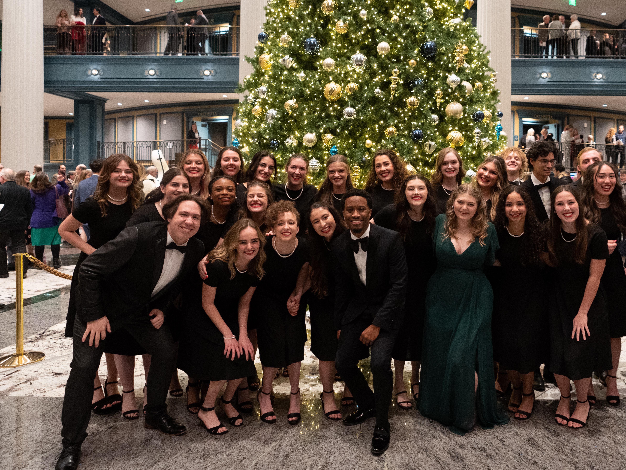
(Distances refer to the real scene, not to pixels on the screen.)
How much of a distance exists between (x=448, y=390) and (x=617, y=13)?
25.3 m

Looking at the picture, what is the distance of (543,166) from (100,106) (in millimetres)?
22105

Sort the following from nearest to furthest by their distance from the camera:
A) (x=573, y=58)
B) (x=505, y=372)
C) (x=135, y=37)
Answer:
(x=505, y=372) → (x=573, y=58) → (x=135, y=37)

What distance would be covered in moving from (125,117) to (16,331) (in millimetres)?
23045

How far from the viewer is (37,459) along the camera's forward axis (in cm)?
322

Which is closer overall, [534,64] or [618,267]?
[618,267]

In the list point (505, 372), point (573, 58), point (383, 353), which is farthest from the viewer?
point (573, 58)

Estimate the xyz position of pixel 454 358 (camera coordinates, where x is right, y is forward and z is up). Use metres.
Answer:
(0.81, 3.39, -0.70)

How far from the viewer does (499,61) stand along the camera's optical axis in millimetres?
10779

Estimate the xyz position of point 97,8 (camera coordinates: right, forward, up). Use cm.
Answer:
(-814, 2434, 867)

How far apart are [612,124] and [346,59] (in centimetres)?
2217

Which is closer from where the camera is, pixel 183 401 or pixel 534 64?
pixel 183 401

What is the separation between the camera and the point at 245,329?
365 centimetres

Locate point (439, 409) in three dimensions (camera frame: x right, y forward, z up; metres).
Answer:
(0.74, 3.49, -1.02)

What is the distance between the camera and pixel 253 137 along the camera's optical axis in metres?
6.45

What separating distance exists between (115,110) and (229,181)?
2494 cm

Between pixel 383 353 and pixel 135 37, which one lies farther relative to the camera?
pixel 135 37

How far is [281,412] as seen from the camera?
383cm

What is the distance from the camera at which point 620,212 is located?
3.69 m

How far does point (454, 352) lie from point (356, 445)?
0.75 m

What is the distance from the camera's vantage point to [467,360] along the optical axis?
338 cm

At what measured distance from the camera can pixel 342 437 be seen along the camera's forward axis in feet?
11.2

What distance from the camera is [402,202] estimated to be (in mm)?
3795
